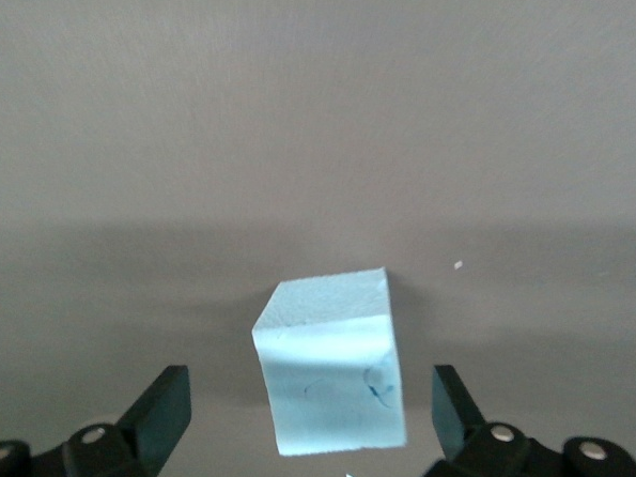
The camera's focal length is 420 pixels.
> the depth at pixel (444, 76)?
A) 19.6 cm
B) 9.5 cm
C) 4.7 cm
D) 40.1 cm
A) 19.6 cm
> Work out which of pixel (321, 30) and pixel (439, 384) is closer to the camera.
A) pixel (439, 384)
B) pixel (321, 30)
A) pixel (439, 384)
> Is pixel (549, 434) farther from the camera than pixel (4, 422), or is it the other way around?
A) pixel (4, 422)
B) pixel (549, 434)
A) pixel (4, 422)
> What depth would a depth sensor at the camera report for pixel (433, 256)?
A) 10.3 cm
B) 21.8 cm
B) 21.8 cm
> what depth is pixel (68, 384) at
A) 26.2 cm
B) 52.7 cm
A) 26.2 cm
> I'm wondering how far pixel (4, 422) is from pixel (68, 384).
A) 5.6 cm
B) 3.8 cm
A) 5.6 cm
